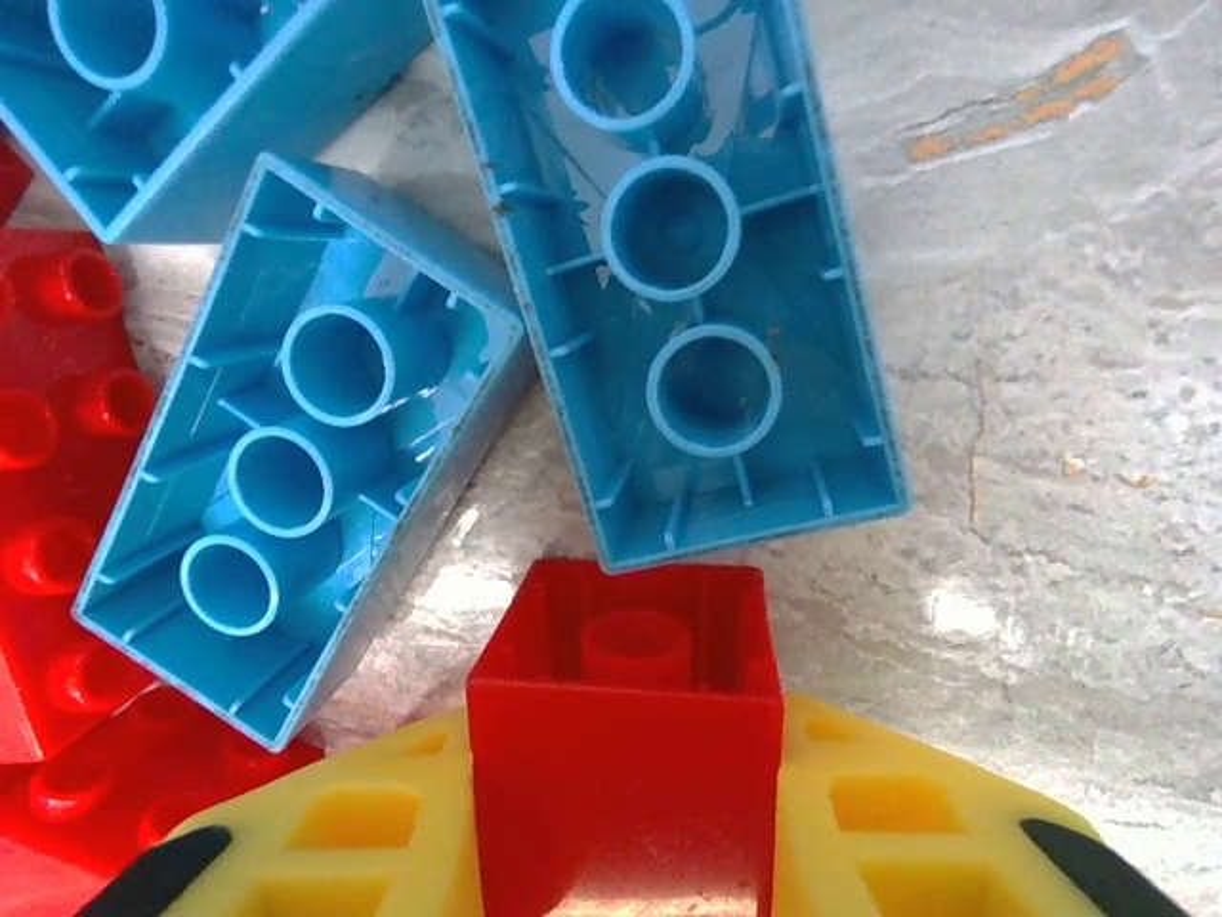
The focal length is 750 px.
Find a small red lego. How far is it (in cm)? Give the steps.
Location: (625, 711)
Edge pixels: (472, 738), (779, 738)
Size in the image = 779 - 472 = 307 px
Physical size ≈ 2.9 cm
Depth = focal length * physical size / size in the image = 750 * 2.9 / 307 = 7.1 cm
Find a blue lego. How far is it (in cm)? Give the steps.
Location: (652, 132)
Edge pixels: (518, 289), (842, 216)
Size in the image = sqrt((842 - 518)^2 + (289 - 216)^2) = 332 px
Physical size ≈ 3.0 cm
Depth = focal length * physical size / size in the image = 750 * 3.0 / 332 = 6.8 cm
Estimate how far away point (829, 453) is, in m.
0.09
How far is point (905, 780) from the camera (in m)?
0.07
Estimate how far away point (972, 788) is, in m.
0.07
